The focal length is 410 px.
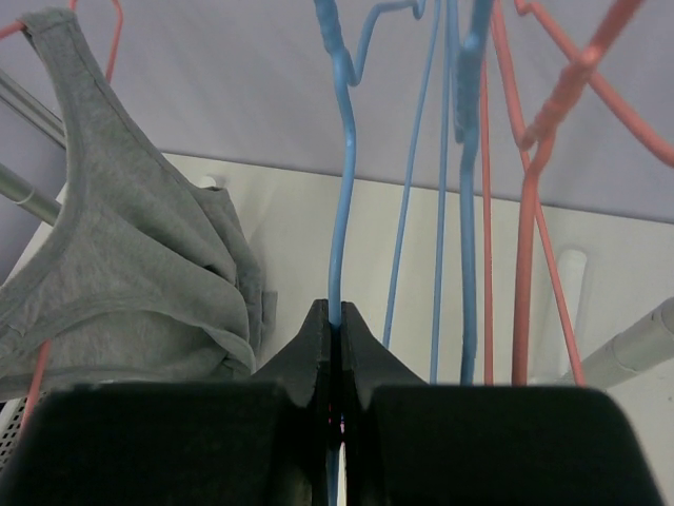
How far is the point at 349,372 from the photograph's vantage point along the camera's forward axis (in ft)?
0.276

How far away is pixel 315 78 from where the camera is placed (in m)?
0.460

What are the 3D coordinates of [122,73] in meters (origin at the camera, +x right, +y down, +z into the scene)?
(-0.294, -0.248, 0.549)

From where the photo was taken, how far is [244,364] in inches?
18.28

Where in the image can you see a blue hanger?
(341,211)

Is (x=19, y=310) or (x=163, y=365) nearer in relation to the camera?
(x=19, y=310)

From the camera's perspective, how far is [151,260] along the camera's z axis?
0.356 m

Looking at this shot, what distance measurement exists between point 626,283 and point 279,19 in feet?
1.607

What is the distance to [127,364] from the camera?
13.22 inches

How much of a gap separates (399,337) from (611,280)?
26.5 centimetres

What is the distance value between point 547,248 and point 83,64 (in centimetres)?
51.9

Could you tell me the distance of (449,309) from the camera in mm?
518

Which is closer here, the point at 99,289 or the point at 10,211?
the point at 99,289

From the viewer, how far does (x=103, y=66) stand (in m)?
0.550

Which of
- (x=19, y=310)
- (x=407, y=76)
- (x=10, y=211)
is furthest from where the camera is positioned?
(x=10, y=211)

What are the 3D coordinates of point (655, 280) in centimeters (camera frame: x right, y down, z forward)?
(37.4, 2.8, 48.5)

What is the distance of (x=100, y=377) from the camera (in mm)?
303
